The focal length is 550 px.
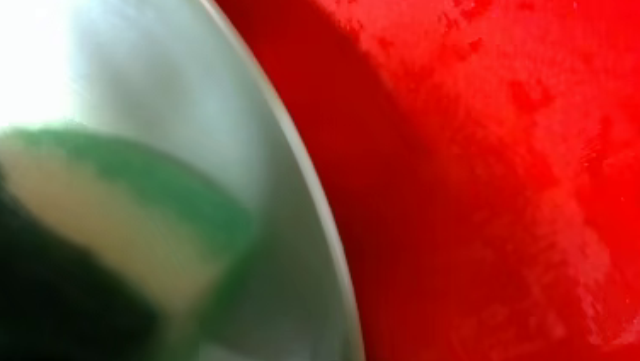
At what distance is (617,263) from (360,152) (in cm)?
4.5

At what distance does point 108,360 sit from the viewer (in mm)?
102

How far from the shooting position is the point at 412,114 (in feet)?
0.291

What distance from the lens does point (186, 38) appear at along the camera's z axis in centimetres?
9.1

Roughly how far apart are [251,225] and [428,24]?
4.4 centimetres

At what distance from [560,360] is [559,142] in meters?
0.037

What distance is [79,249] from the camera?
4.21 inches

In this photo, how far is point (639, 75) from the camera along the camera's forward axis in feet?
0.253

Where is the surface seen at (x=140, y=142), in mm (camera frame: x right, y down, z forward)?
(-31, -7, 98)

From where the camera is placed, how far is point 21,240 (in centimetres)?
11.1

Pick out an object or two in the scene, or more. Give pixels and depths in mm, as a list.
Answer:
- plate (24,36): 101 mm

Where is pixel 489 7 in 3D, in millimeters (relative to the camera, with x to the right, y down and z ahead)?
(26, -26, 82)

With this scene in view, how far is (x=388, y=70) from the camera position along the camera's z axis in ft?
0.291

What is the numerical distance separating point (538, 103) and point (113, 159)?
0.073 m

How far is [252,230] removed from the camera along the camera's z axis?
0.312 ft

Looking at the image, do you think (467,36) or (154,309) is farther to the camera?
(154,309)
